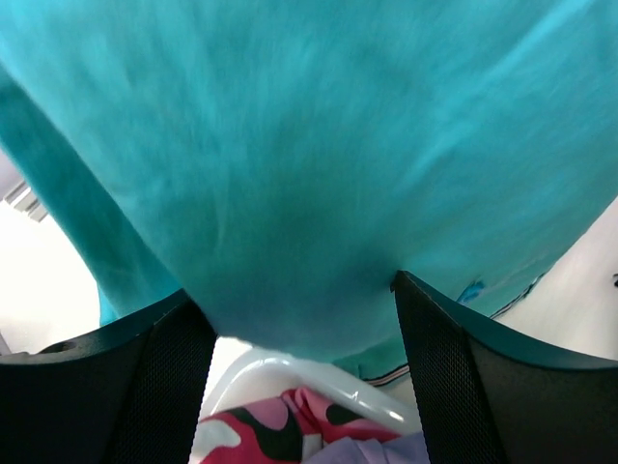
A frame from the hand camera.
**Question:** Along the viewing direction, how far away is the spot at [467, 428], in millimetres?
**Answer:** 84 mm

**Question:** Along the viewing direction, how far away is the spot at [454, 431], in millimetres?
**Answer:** 92 mm

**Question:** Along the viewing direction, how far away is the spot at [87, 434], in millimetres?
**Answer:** 65 mm

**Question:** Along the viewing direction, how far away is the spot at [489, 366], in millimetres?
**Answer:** 74 mm

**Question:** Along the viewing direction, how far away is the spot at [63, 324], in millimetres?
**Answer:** 393 mm

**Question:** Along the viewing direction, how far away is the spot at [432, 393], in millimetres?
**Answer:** 109 mm

